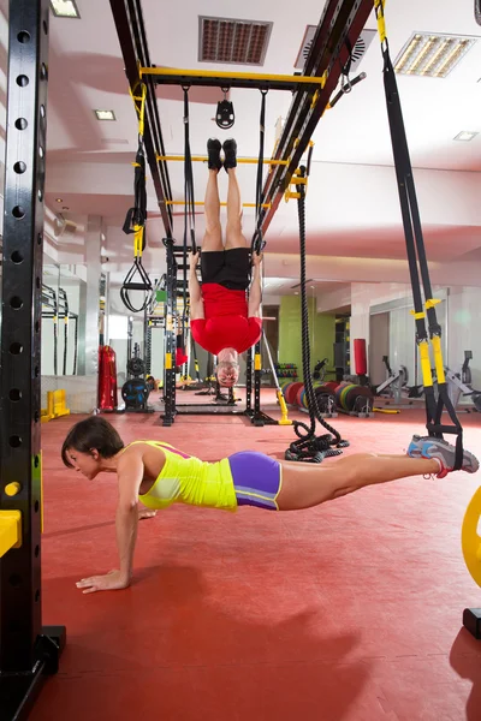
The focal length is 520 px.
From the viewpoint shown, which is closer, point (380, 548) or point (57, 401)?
point (380, 548)

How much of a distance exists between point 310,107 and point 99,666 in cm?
330

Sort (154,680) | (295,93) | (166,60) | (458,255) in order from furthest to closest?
(458,255), (166,60), (295,93), (154,680)

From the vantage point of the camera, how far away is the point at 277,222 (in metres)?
8.51

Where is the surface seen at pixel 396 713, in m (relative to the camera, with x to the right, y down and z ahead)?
(0.43, 0.98, 1.44)

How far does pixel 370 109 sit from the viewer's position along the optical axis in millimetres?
6152

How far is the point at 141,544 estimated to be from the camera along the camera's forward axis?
272 centimetres

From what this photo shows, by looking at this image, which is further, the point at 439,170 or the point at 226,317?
the point at 439,170

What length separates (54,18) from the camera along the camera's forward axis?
464 cm

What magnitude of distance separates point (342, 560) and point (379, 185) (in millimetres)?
6834

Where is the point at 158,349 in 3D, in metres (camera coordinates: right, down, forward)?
(-2.89, -0.40, 18.11)

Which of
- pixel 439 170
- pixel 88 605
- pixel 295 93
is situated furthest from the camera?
pixel 439 170

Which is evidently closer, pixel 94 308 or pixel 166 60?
pixel 166 60

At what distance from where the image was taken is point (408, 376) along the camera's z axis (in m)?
12.6

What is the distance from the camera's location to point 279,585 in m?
2.25

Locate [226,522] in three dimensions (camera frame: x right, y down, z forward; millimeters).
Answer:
(-84, 982, 3139)

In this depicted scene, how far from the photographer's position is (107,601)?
2.07 meters

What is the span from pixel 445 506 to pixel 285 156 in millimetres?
2871

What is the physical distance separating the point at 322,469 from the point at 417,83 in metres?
5.18

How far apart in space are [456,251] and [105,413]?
7278mm

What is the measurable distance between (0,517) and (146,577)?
1066 mm

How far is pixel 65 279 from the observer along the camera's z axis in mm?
13086

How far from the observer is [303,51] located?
5.03 meters
